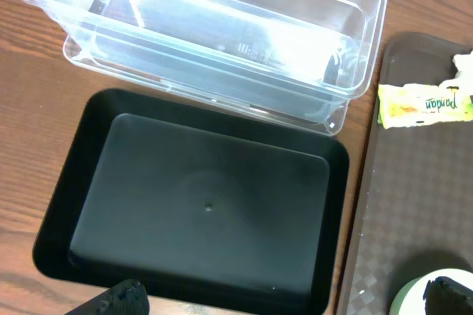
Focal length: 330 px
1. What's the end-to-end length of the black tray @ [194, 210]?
10.9in
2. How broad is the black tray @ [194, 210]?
7.7in
